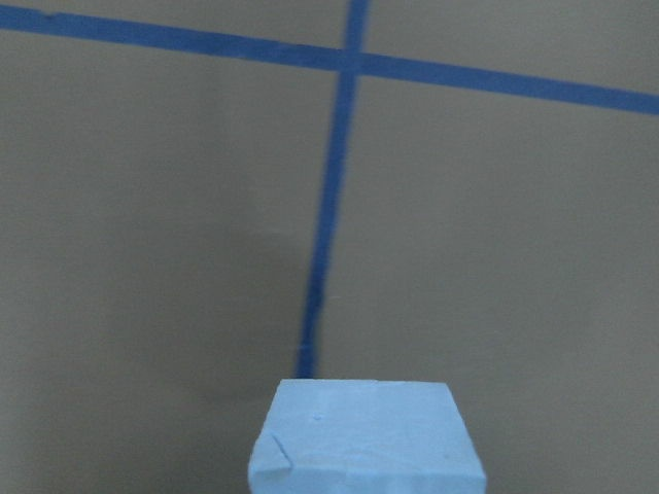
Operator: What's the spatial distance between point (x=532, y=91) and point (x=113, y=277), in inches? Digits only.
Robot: 8.9
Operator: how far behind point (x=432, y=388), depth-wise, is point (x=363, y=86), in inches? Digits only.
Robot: 2.8
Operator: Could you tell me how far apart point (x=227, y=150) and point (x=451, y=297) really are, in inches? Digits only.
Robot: 5.4
